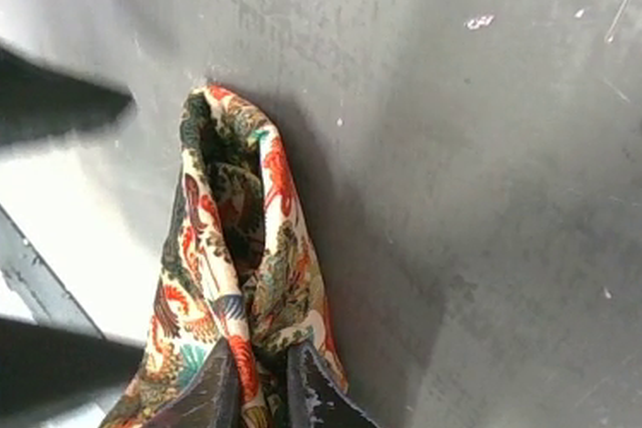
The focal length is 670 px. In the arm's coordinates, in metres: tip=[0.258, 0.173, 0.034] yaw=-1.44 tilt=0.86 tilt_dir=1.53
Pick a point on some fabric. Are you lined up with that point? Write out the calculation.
Fabric: at (242, 281)
Going straight down, the gripper lands at: (344, 302)
Gap right in the image ≈ -0.009 m
Gap up in the image ≈ 0.015 m
Image right, in the arm's axes = (cos(yaw), sin(yaw)) = (cos(-1.44), sin(-1.44)) = (0.130, -0.991)
Image up, in the arm's axes = (-sin(yaw), cos(yaw)) = (0.991, 0.130)
Move = gap right × image right + gap up × image up = -0.009 × (0.130, -0.991) + 0.015 × (0.991, 0.130) = (0.014, 0.011) m
Goal = tip + move = (0.258, 0.173) + (0.014, 0.011) = (0.272, 0.184) m
Distance to move = √(0.014² + 0.011²) = 0.018 m
Lined up (within 0.02 m)? 0.018 < 0.02, so yes
